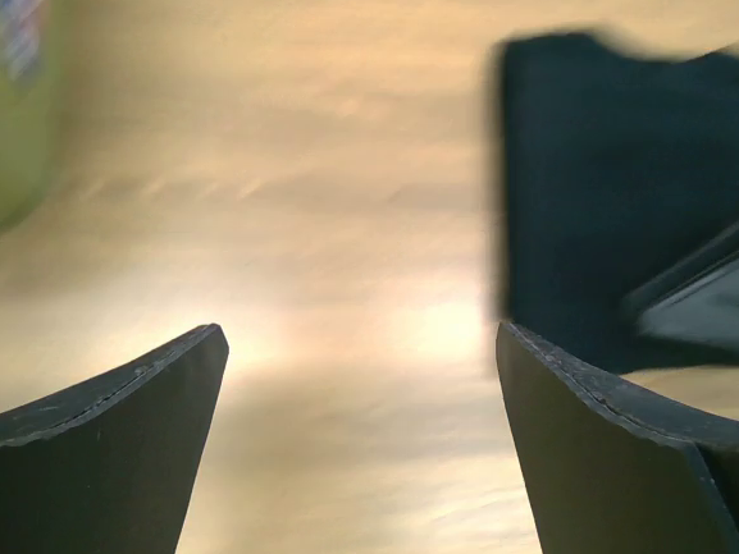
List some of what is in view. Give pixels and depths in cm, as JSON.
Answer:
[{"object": "black t-shirt", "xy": [607, 183], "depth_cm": 36.3}]

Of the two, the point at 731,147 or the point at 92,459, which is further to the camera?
the point at 731,147

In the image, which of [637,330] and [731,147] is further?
[731,147]

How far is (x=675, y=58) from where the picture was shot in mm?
405

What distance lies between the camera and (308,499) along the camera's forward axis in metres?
0.295

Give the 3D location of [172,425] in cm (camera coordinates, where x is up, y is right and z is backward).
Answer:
(-3.3, -4.4, -11.3)

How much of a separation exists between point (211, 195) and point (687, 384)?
13.96 inches

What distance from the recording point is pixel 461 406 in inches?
12.65

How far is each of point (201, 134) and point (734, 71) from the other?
431 millimetres

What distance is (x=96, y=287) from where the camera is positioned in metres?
0.297

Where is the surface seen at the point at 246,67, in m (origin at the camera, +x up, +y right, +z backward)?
(0.142, -0.083, -0.339)

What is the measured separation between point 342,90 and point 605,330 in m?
0.246

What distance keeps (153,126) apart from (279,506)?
24.7 cm

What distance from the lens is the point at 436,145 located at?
1.157ft

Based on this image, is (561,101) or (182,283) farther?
(561,101)

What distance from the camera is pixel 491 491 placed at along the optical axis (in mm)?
314

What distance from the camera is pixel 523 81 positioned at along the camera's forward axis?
372 mm

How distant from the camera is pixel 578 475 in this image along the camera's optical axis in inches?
3.55
